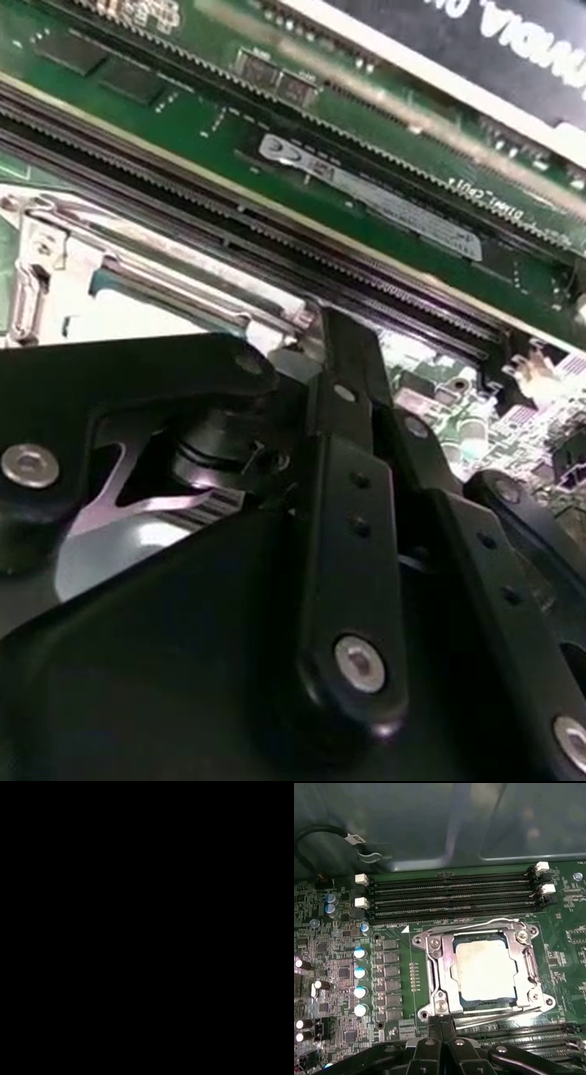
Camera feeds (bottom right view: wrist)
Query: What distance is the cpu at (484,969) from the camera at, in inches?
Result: 7.1 in
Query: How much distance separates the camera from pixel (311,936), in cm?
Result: 18.6 cm
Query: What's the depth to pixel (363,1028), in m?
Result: 0.169 m
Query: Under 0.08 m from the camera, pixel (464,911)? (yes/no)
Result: No
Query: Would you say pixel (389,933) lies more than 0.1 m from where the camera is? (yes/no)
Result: Yes
